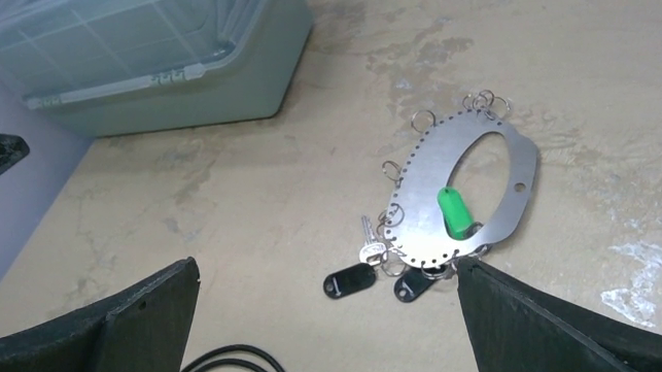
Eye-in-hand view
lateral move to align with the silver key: Right: 37 millimeters
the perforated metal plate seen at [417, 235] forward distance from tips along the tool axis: 150 millimeters
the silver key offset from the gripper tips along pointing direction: 148 millimeters
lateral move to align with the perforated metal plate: Right: 74 millimeters
